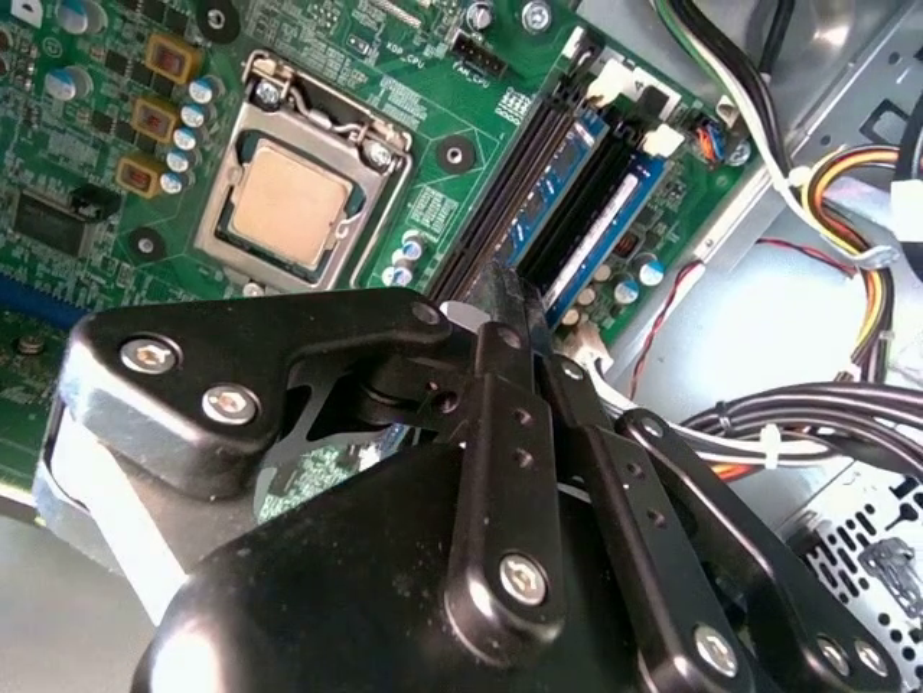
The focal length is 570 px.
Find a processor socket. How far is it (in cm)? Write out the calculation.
Location: (312, 176)
Opposite edges: (253, 281), (341, 92)
Size in the image = sqrt((341 - 253)^2 + (281 - 92)^2) = 208 px
Real size: about 6.6 cm
Distance = focal length * real size / size in the image = 570 * 6.6 / 208 = 18.1 cm
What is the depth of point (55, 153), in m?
0.171
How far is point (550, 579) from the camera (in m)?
0.068
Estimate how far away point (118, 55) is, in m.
0.157
